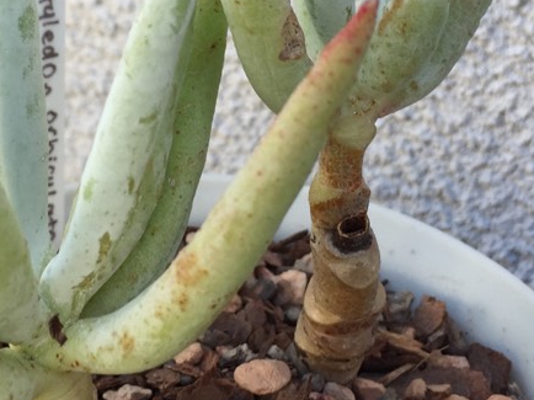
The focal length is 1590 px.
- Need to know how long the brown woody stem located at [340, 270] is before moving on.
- Approx. 0.049 metres.
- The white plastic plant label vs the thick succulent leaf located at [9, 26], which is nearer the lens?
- The thick succulent leaf.
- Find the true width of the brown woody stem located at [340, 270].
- Approx. 0.013 metres.
